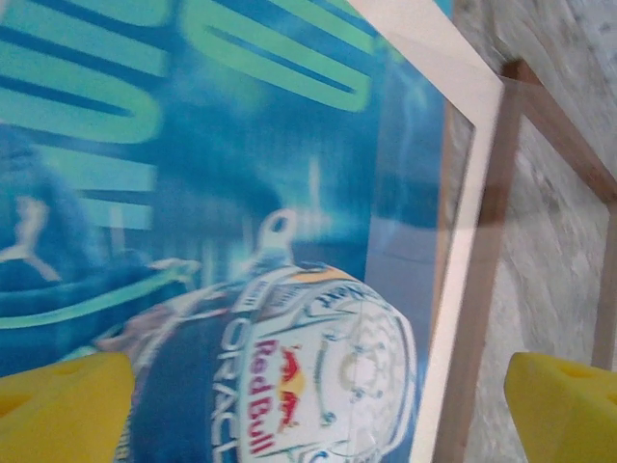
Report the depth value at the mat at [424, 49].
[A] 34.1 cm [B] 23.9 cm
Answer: [B]
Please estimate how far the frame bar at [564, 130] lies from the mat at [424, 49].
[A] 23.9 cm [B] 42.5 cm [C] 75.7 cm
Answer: [A]
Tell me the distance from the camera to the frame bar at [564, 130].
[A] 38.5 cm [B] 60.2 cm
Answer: [A]
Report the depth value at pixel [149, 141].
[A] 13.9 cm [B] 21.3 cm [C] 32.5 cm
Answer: [A]
